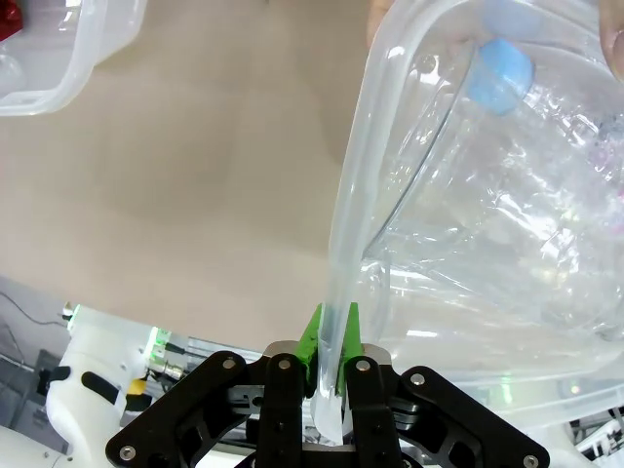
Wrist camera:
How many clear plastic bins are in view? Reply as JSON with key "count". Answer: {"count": 2}
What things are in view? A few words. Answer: clear bins, plastic packaging, blue object, red object, black gripper, white robot arm, tabletop
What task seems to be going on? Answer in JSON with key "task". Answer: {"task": "gripping a clear plastic bin by its rim, perhaps to hold or move it"}
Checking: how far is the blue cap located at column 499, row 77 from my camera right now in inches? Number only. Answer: 7.3
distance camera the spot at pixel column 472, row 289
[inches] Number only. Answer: 10.6
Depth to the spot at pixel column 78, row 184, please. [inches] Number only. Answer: 10.2
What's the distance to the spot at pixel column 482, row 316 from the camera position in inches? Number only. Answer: 10.9
